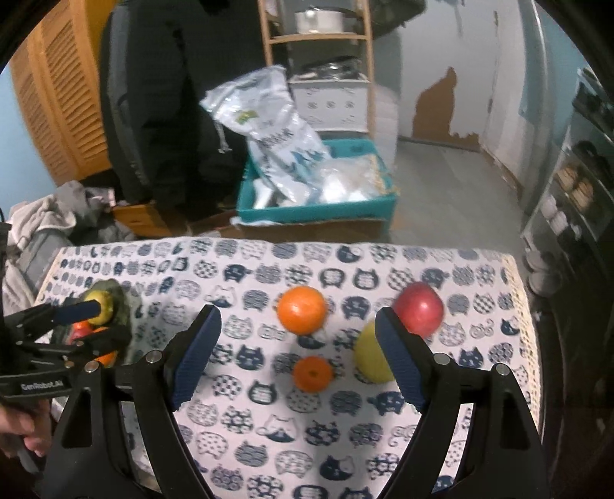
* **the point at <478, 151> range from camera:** 124 cm
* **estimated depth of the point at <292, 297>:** 28 cm
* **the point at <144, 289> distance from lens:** 38 cm
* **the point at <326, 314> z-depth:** 29 cm
